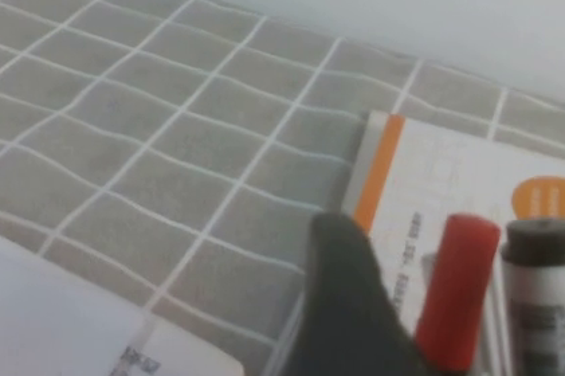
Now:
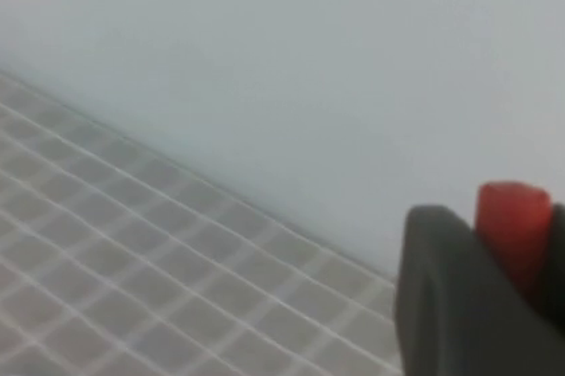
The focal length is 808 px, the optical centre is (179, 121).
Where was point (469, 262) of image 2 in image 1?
on the gripper
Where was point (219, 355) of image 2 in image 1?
out of view
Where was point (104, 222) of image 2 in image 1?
out of view
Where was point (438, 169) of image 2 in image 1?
out of view
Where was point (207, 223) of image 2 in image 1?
out of view
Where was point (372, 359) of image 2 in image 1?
[192, 71]
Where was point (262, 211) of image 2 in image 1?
out of view
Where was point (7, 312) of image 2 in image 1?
out of view
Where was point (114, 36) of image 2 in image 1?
out of view
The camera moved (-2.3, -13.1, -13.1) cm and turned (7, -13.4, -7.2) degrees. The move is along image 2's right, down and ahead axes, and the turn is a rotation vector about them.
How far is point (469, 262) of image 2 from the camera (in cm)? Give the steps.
Same point in image 1: it moves with the camera, so can't triangulate
Depth by eye: about 9.4 cm
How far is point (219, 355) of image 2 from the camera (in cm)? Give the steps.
Same point in image 1: out of view, so can't triangulate
Depth by eye: about 55.6 cm
